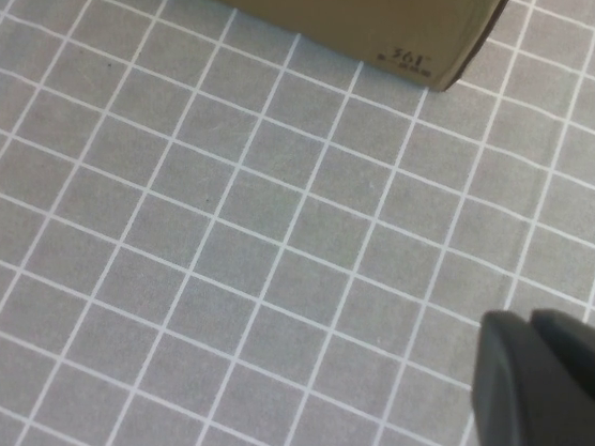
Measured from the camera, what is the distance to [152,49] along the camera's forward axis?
0.45 m

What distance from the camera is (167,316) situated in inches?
15.55

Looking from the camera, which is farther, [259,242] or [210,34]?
[210,34]

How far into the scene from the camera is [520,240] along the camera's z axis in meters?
0.42

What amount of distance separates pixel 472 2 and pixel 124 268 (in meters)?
0.26

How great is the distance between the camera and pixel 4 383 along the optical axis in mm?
377

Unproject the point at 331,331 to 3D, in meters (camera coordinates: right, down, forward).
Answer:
(0.021, 0.067, 0.399)

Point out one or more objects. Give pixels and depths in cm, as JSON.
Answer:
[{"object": "box", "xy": [371, 10], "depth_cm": 40.0}]

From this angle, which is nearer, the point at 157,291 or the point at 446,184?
the point at 157,291

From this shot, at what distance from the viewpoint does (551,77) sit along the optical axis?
0.46 m

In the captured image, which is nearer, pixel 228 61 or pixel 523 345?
pixel 523 345

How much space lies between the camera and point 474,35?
0.39 meters

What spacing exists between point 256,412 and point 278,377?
0.97 inches

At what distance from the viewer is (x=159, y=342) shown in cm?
39.0

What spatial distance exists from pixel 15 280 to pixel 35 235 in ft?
0.10

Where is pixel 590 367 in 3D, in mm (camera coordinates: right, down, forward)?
(39, 19, 87)

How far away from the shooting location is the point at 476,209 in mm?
429

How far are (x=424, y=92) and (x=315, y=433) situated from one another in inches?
9.44
